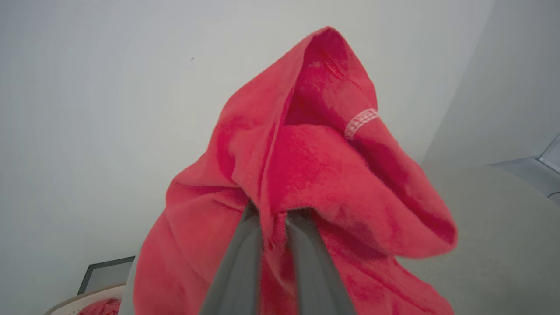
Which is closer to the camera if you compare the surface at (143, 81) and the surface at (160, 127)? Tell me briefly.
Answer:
The surface at (143, 81), I think.
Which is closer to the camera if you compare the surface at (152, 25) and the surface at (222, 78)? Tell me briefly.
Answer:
The surface at (152, 25), I think.
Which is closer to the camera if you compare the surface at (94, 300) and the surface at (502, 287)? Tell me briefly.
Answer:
The surface at (502, 287), I think.
